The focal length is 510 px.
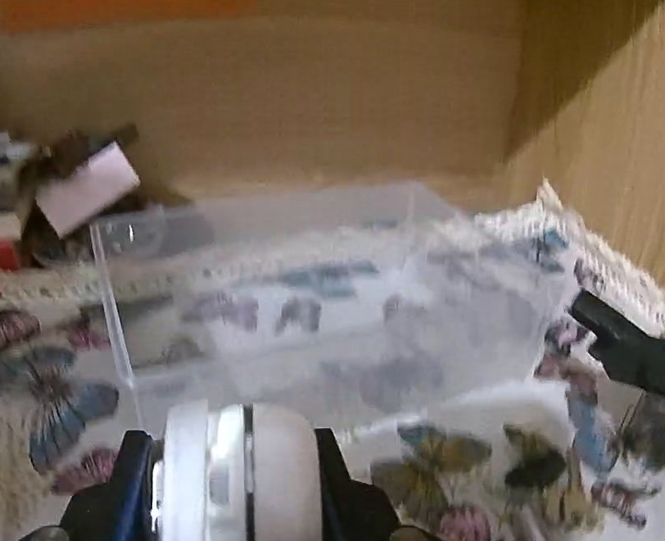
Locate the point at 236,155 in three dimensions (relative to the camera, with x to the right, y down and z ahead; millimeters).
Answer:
(-84, -105, 441)

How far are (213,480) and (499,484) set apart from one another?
0.707 feet

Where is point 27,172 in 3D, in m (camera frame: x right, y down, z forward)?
(-0.197, -0.070, 0.284)

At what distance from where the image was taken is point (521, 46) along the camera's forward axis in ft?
1.70

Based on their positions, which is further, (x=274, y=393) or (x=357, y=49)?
(x=357, y=49)

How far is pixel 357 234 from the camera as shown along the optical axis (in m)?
0.43

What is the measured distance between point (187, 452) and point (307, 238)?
0.33 metres

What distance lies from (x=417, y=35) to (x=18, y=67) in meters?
0.36

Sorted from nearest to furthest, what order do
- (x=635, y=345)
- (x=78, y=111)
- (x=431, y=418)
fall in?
(x=635, y=345) < (x=431, y=418) < (x=78, y=111)

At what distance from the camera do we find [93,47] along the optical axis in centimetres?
33.7

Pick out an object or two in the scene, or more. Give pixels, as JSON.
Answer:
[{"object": "chrome band", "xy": [240, 509]}, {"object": "clear plastic bin", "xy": [297, 288]}]

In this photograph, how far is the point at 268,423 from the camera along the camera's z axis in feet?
0.32

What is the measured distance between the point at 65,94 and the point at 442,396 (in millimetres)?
354

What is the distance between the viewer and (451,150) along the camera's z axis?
0.55 m

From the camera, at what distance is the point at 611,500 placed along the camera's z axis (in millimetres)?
244

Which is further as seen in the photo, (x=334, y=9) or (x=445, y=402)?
(x=334, y=9)

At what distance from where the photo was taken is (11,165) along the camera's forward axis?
25.8cm

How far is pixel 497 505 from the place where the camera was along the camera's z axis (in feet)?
0.78
